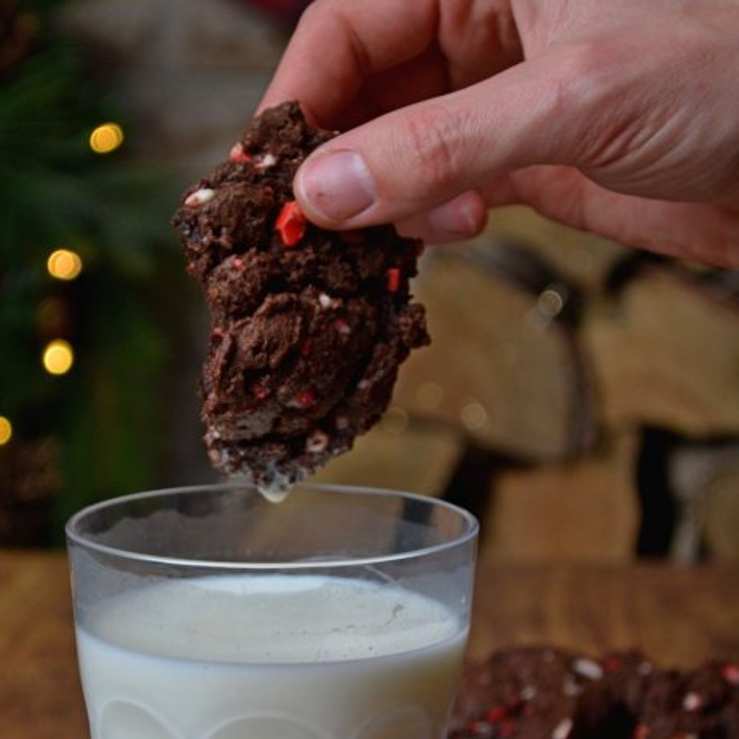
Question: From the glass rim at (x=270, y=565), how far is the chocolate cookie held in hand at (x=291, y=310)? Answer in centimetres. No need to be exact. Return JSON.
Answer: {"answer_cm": 5}

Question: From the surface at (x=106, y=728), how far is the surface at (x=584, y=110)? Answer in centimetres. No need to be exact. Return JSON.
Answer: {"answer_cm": 16}

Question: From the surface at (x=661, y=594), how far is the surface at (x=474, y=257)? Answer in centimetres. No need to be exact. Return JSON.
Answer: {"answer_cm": 21}

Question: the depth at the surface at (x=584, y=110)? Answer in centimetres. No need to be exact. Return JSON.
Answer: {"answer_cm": 43}

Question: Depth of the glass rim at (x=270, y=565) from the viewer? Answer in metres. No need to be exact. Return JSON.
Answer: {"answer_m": 0.41}

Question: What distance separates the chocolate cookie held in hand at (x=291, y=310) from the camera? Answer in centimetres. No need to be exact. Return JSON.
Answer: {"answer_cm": 41}

